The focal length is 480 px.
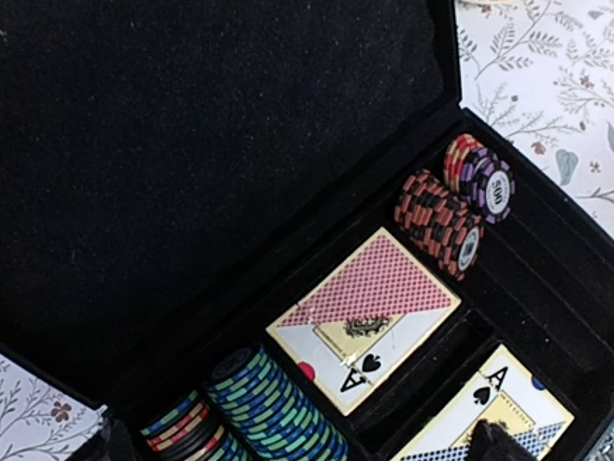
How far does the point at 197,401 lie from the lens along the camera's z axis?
238mm

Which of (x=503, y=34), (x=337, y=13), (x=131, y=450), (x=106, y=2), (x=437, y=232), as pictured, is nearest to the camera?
(x=131, y=450)

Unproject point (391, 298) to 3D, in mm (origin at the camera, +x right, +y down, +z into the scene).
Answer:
(47, 38, 262)

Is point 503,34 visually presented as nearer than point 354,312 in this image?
No

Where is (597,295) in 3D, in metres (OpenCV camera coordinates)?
(0.189, 0.044, 0.271)

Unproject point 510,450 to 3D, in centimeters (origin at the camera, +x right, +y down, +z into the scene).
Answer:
(3.8, 4.2, 7.8)

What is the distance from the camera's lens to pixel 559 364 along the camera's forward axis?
0.815 ft

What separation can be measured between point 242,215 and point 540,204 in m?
0.19

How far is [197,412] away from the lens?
231 mm

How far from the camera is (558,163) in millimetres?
322

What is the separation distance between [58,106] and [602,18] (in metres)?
0.48

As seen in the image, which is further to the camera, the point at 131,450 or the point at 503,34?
the point at 503,34

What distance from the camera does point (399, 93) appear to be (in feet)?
0.90

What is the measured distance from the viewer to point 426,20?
10.06 inches

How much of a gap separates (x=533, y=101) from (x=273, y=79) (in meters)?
0.24

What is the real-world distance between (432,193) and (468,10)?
0.728 ft

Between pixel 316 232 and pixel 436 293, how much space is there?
0.08 m

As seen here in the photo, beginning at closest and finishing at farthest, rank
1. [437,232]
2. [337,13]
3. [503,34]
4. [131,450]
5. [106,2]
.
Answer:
[131,450]
[106,2]
[337,13]
[437,232]
[503,34]

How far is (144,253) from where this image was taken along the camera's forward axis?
0.21 meters

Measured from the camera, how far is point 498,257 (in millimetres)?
286

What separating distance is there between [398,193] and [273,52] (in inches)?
4.53

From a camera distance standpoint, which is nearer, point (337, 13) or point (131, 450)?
point (131, 450)

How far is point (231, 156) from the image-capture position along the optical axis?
219 millimetres
